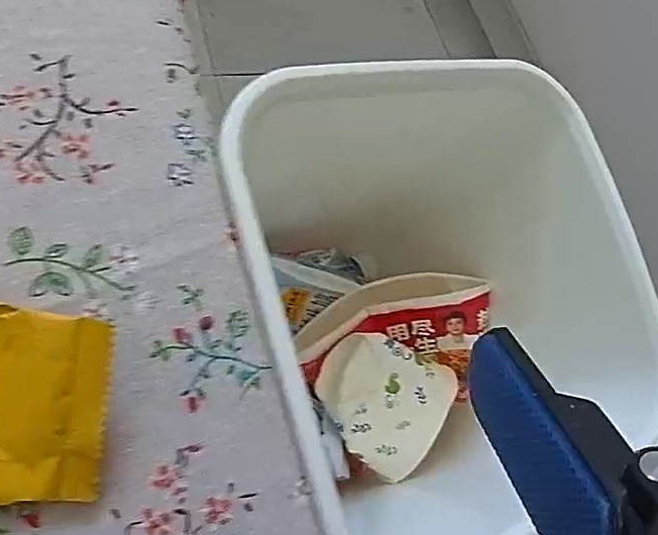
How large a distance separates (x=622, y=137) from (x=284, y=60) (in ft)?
1.14

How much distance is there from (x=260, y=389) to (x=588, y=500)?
150mm

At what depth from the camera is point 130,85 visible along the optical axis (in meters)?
0.22

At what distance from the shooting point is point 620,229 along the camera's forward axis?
0.33 metres

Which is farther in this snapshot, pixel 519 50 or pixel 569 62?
pixel 519 50

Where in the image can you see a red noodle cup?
[423,318]

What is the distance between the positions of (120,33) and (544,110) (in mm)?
241

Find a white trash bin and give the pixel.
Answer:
(617, 238)

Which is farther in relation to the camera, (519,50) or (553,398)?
(519,50)

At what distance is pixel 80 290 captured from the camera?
195 millimetres

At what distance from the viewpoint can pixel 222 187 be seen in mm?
231

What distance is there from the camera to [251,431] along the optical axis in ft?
0.68

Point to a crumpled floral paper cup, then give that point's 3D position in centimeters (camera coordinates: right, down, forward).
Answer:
(385, 403), at (3.7, 8.8, 39.6)

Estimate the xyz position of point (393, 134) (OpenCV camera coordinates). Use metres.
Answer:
(0.035, -0.070, 0.328)

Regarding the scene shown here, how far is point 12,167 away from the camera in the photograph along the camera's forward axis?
7.67 inches

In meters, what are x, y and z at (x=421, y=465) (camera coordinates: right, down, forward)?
(0.070, 0.146, 0.438)

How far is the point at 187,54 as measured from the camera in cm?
24.7

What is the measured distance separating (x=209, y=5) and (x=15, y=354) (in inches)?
19.68

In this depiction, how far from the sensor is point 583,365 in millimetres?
360

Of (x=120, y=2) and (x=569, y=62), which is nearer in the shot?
(x=120, y=2)
